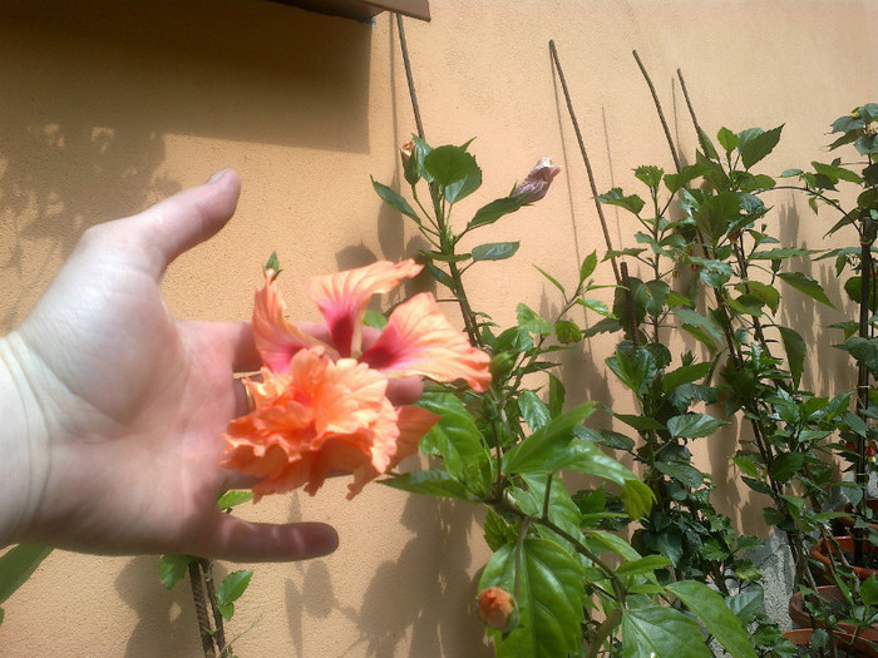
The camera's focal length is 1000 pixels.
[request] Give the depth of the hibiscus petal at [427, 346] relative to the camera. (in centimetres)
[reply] 36.3
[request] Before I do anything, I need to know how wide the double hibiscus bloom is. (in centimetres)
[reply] 8.6
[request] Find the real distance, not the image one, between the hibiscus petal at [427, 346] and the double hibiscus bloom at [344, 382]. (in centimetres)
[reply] 4.3
